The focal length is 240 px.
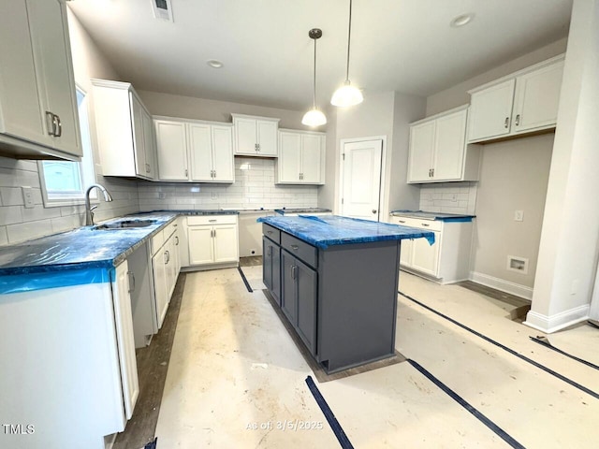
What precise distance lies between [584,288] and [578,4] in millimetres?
2439

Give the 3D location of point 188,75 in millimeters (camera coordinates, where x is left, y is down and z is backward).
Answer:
(1492, -2008, -3232)

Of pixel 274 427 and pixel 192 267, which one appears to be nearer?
pixel 274 427

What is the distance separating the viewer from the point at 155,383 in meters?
1.54

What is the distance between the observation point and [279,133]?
424 cm

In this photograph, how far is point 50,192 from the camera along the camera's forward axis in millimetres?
1794

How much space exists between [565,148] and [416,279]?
2104 mm

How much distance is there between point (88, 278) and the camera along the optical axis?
1008mm

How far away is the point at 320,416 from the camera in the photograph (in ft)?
4.32

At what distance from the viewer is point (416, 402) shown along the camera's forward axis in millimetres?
1406

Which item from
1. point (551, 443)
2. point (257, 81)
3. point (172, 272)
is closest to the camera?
point (551, 443)

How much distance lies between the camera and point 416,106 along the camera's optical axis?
3857 millimetres

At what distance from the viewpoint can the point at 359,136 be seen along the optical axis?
4.03 m

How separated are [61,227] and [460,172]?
4.21m

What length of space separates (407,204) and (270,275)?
2646 mm

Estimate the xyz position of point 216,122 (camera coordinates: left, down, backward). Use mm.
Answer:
(1343, -1661, -3896)

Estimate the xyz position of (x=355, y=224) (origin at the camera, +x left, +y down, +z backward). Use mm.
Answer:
(-505, -4, -2178)

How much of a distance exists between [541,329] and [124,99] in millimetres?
4675

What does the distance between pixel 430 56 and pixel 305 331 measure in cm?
328

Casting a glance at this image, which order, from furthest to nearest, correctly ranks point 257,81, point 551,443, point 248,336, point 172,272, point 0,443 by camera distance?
point 257,81
point 172,272
point 248,336
point 551,443
point 0,443

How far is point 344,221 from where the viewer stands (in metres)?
2.41

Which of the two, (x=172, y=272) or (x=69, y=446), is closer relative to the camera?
(x=69, y=446)

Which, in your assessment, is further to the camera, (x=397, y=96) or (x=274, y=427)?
(x=397, y=96)
